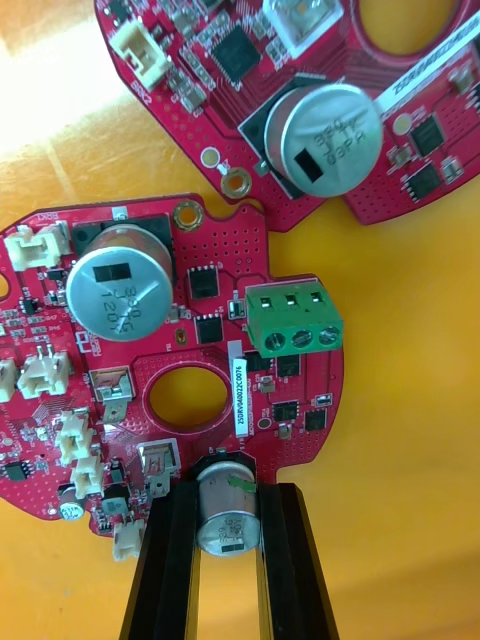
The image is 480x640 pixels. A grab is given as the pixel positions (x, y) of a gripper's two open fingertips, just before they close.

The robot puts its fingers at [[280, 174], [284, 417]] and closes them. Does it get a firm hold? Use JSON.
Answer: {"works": false, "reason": "blocked"}

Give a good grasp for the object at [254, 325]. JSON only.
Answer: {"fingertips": [[283, 374], [288, 238]]}

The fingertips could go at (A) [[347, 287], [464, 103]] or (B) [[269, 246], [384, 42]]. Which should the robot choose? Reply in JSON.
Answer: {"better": "B", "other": "misses"}

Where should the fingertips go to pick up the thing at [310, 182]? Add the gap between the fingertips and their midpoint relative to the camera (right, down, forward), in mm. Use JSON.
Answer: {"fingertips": [[301, 246], [320, 11]], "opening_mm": 38, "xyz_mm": [14, -30, 68]}

